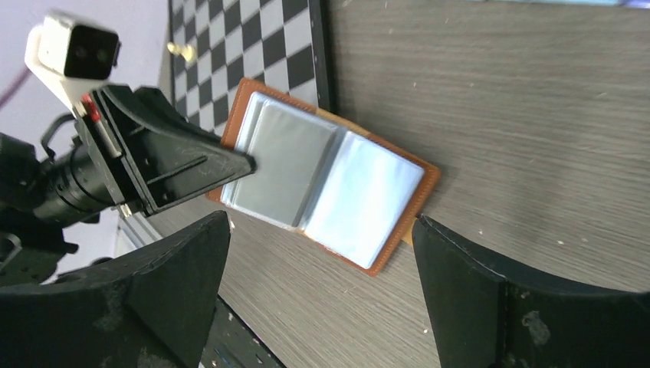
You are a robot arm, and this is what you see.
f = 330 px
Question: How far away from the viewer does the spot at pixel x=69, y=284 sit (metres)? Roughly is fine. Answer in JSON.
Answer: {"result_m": 0.07}

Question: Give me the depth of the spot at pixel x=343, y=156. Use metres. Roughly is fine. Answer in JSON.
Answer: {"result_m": 0.24}

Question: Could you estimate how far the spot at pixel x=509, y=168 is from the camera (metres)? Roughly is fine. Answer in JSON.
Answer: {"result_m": 0.21}

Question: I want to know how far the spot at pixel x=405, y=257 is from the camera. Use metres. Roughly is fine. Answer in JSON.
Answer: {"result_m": 0.26}

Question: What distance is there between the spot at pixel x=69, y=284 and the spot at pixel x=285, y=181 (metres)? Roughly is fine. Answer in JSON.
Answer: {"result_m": 0.19}

